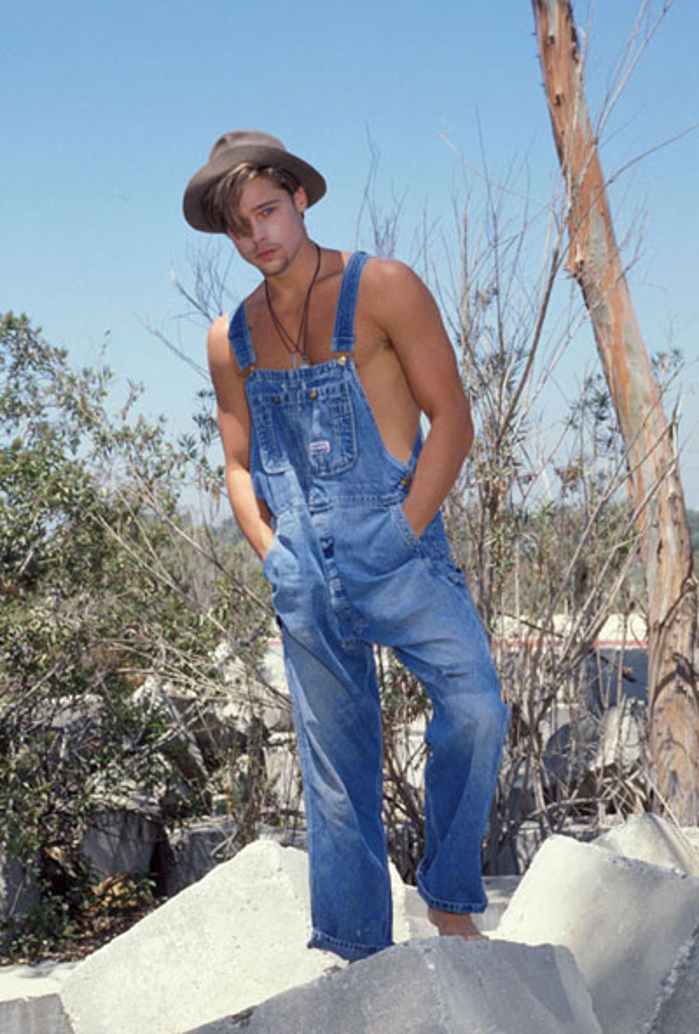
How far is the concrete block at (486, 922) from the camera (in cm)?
399.5
